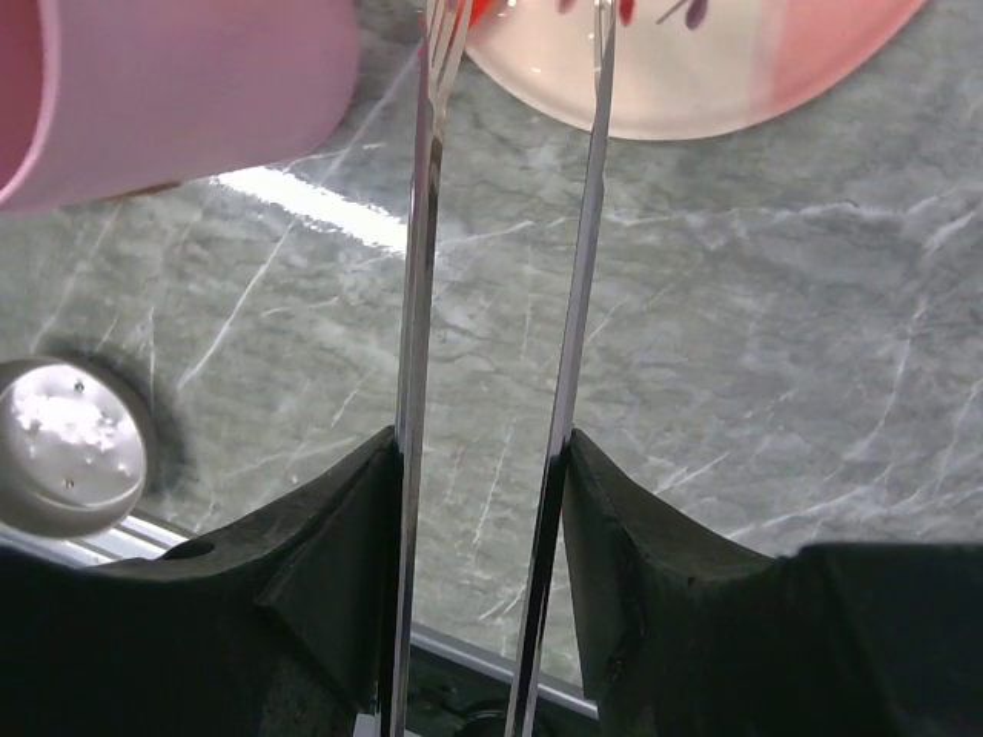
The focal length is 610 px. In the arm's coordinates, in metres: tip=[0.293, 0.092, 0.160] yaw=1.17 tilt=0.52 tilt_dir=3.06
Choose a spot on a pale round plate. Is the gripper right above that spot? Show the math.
Pale round plate: at (759, 57)
Spot straight below the gripper: (551, 286)
Error right in the picture: about 0.078 m
Error up in the picture: about 0.095 m
Picture right, in the arm's axes = (cos(yaw), sin(yaw)) = (cos(1.17), sin(1.17)) = (0.390, 0.921)
Picture up, in the arm's axes = (-sin(yaw), cos(yaw)) = (-0.921, 0.390)
Move = error right * picture right + error up * picture up = 0.078 * (0.390, 0.921) + 0.095 * (-0.921, 0.390) = (-0.057, 0.109) m
Goal = tip + move = (0.293, 0.092) + (-0.057, 0.109) = (0.236, 0.201) m
Length of the move = sqrt((-0.057)^2 + 0.109^2) = 0.123 m
Lined up (within 0.02 m)? 0.123 >= 0.02, so no
